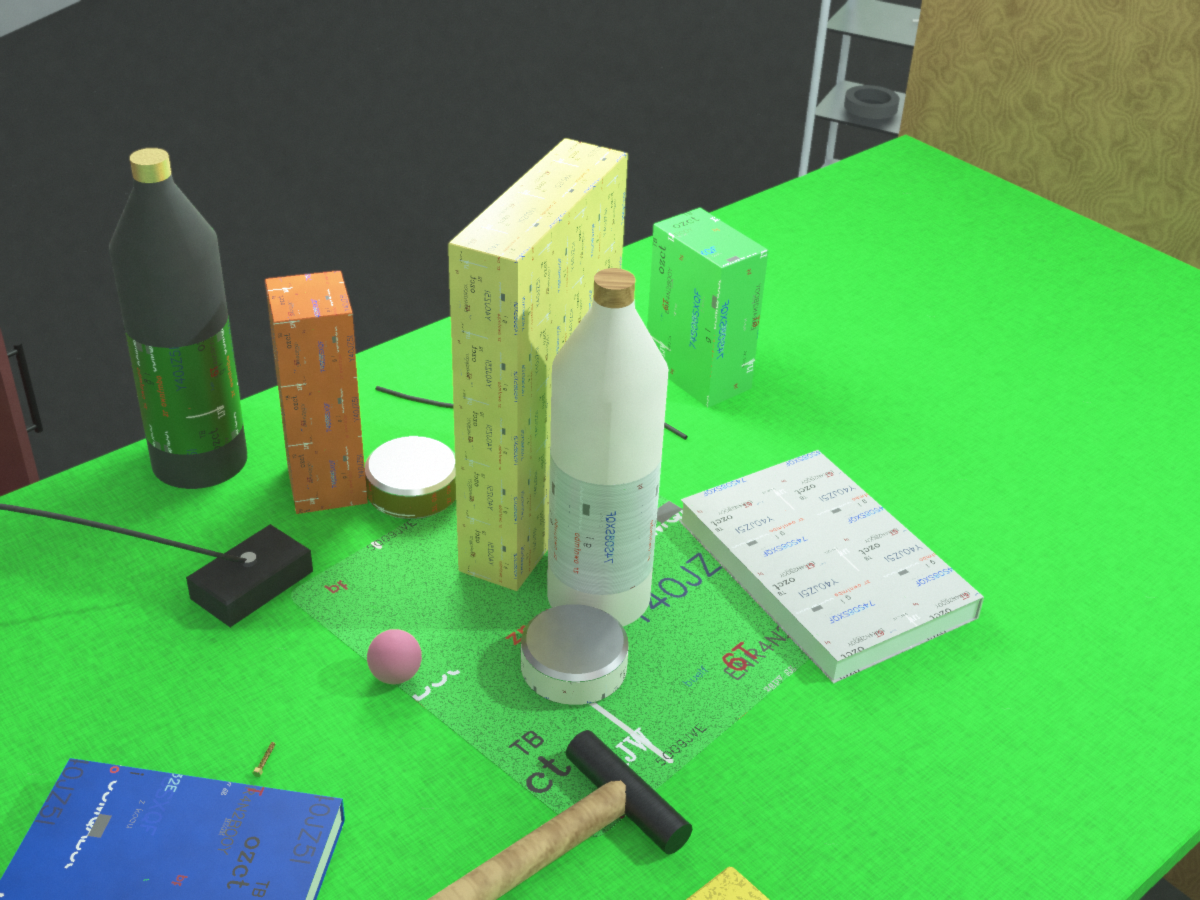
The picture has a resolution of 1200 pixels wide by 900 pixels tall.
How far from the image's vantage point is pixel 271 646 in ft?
3.836

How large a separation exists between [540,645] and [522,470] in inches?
5.53

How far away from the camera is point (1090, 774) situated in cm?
109.5

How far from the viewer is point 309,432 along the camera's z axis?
4.099ft

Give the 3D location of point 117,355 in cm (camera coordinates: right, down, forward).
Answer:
(-103.6, -20.3, 310.1)

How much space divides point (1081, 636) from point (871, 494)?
0.235 metres

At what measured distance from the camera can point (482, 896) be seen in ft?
3.171

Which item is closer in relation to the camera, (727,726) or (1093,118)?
(727,726)

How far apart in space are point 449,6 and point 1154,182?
3.457m

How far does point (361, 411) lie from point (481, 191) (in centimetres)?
241.1

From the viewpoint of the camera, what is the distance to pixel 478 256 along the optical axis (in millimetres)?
1045

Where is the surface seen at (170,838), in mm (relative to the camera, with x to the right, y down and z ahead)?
(-294, 266, 989)

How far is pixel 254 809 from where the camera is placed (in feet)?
3.315

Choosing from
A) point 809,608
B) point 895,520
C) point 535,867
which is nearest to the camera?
point 535,867

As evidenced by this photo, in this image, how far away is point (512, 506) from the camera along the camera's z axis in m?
1.174

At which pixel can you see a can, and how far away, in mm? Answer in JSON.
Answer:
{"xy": [411, 477], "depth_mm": 1291}

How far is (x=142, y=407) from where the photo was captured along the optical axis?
50.64 inches

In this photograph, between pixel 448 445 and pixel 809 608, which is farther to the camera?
pixel 448 445
